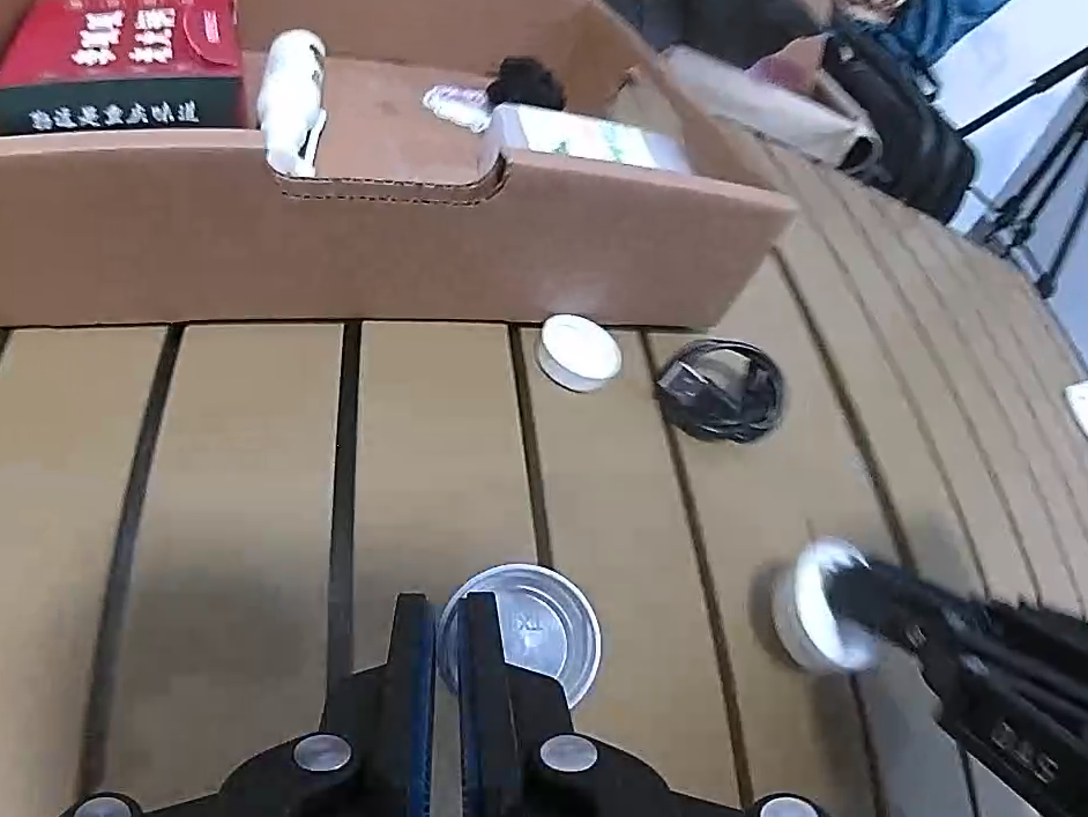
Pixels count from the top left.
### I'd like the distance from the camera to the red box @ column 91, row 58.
It's 23.9 centimetres away.

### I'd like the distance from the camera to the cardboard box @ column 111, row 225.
It's 18.0 centimetres away.

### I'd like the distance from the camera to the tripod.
It's 86.4 centimetres away.

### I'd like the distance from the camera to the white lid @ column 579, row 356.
It's 24.6 centimetres away.

